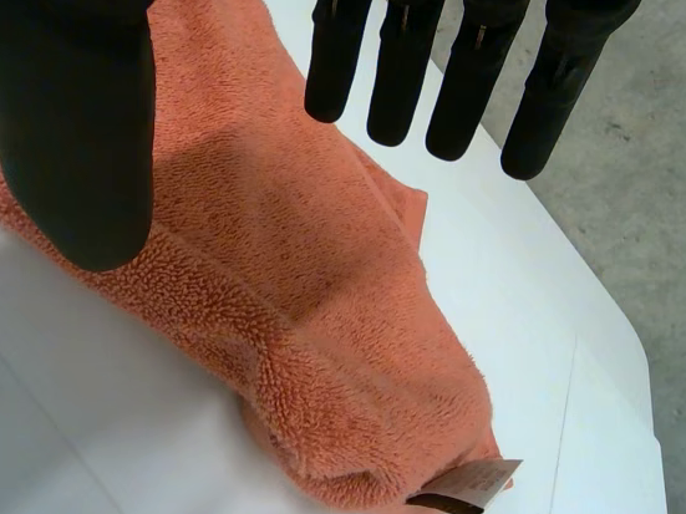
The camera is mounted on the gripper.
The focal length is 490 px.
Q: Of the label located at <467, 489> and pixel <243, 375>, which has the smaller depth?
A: Pixel <243, 375> is nearer the lens.
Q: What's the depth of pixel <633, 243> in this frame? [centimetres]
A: Estimated at 55.4 centimetres.
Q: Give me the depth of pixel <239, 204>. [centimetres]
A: Its depth is about 20.6 centimetres.
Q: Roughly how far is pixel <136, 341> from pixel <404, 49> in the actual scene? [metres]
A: It comes to 0.129 metres.
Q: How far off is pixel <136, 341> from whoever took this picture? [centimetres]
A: Somewhere near 16.6 centimetres.
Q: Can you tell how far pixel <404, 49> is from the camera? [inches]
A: Roughly 5.7 inches.
